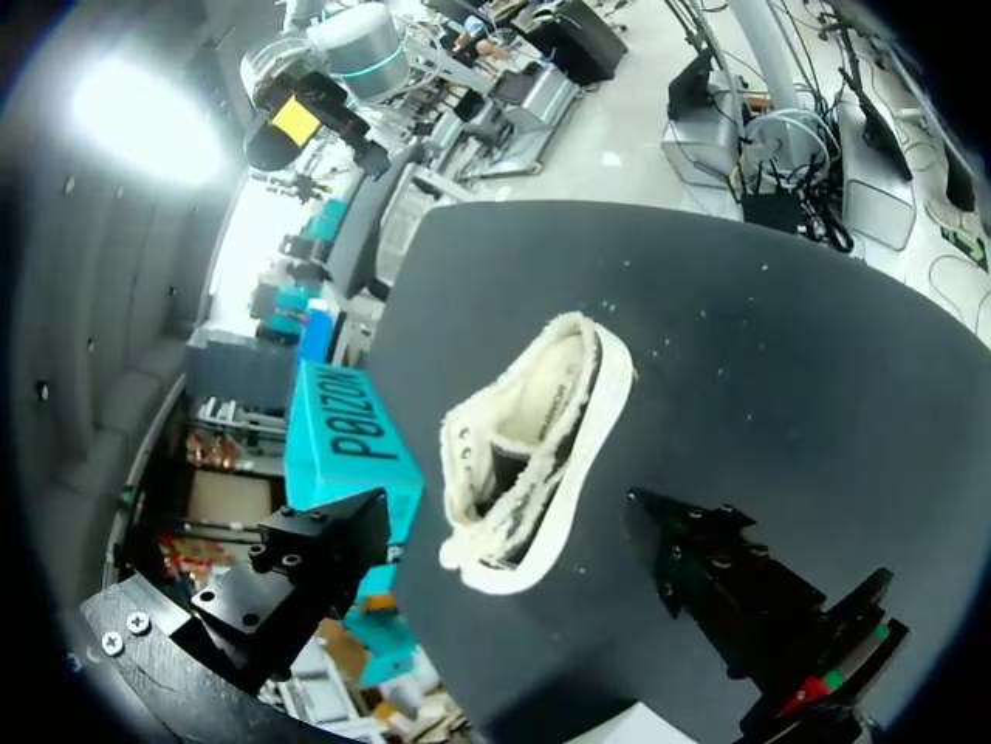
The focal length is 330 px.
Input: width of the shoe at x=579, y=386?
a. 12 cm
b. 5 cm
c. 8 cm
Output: a. 12 cm
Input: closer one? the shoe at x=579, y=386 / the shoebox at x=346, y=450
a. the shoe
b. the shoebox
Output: a. the shoe
